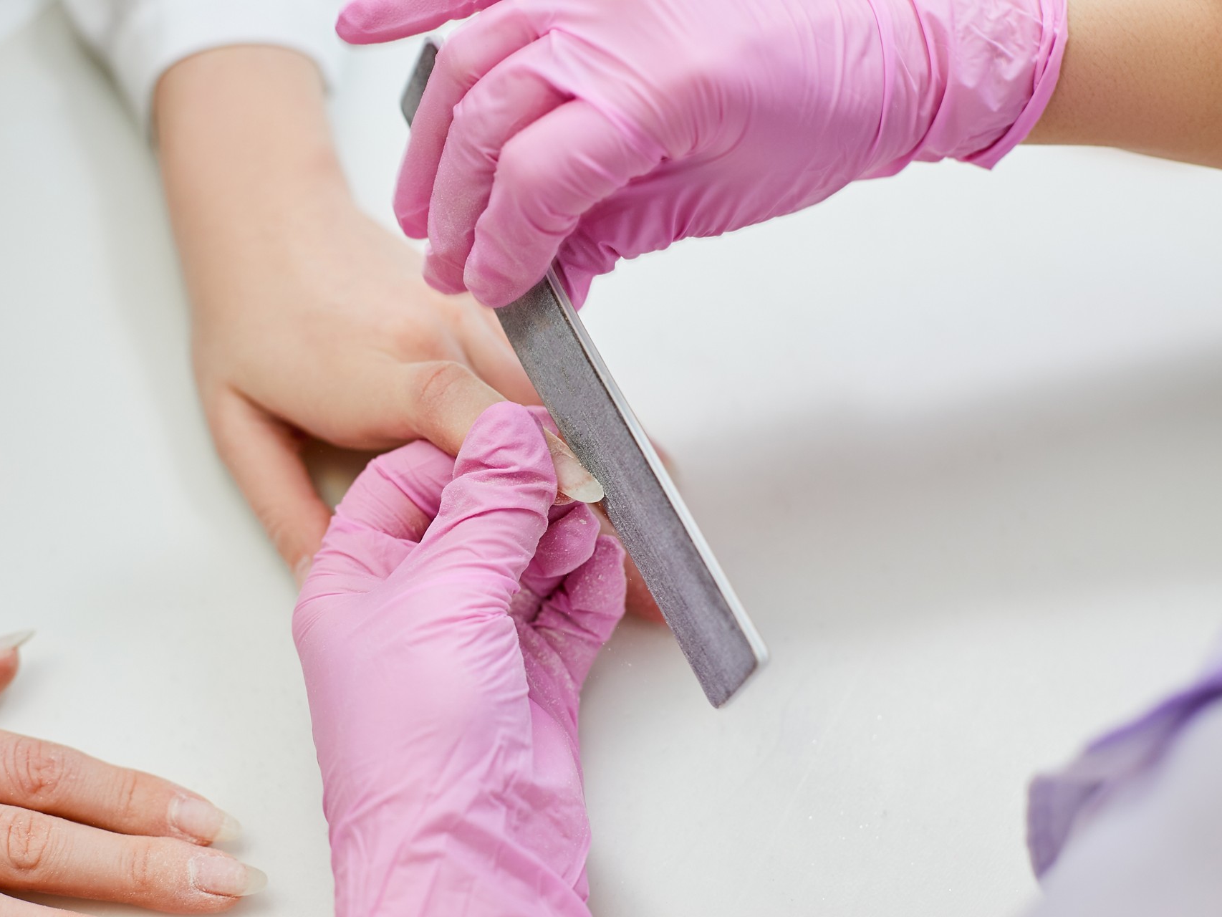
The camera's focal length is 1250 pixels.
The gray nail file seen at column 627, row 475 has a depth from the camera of 30 cm.
